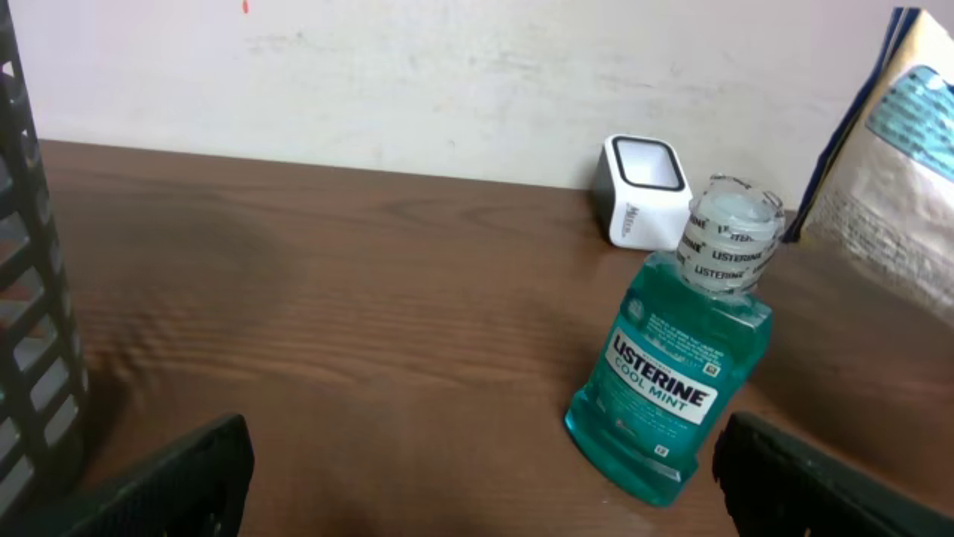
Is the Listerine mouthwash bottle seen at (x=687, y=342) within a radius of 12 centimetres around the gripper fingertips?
no
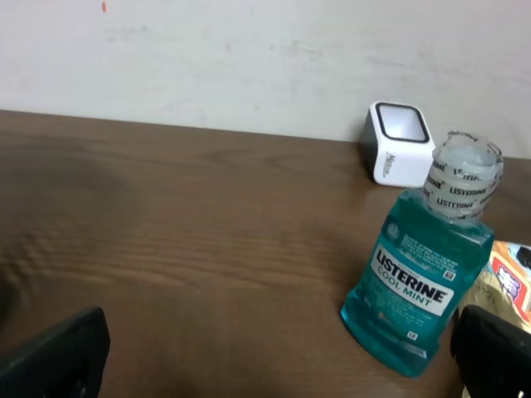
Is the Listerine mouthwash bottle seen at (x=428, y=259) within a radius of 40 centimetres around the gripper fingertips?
yes
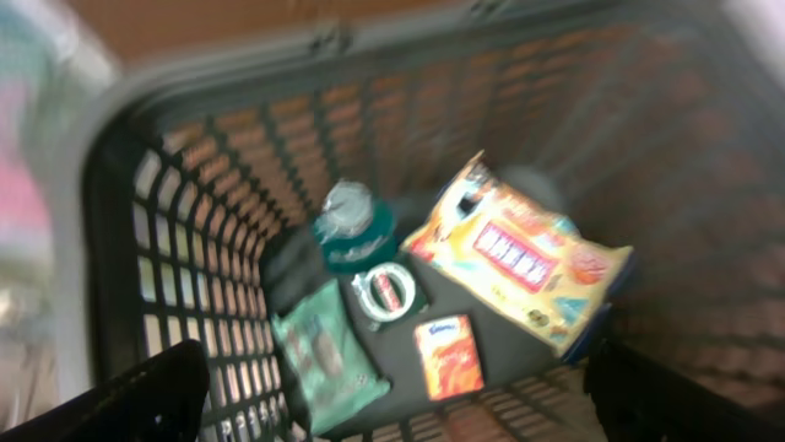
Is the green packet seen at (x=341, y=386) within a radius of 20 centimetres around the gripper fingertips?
no
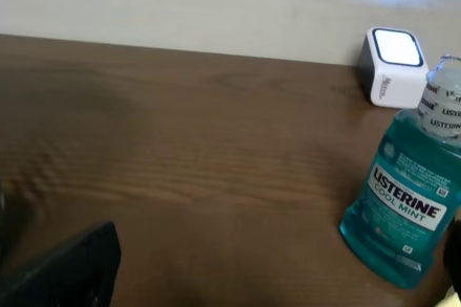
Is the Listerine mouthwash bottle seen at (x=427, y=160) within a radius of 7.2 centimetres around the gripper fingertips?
no
